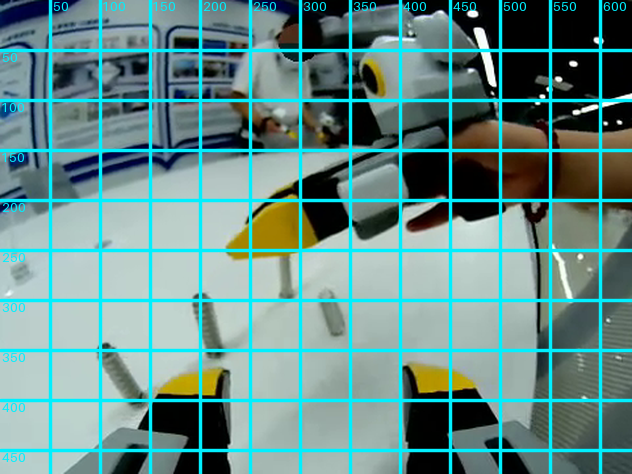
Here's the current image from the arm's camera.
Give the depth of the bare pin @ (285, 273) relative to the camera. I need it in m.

That's 0.269 m.

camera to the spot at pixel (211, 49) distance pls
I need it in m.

Close to 1.965 m.

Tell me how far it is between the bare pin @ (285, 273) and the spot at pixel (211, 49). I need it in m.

About 2.584 m, straight-line.

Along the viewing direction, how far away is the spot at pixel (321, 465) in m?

Close to 0.123 m.

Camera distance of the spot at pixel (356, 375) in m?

0.191 m, roughly.

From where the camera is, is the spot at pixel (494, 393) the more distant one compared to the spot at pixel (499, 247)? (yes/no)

no

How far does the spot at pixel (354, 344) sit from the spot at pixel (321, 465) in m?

Roughly 0.111 m.

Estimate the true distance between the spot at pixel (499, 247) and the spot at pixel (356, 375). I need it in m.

Straight line: 0.345 m.

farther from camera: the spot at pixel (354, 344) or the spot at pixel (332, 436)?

My answer is the spot at pixel (354, 344).

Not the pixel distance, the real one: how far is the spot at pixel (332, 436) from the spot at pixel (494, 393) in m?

It comes to 0.127 m.

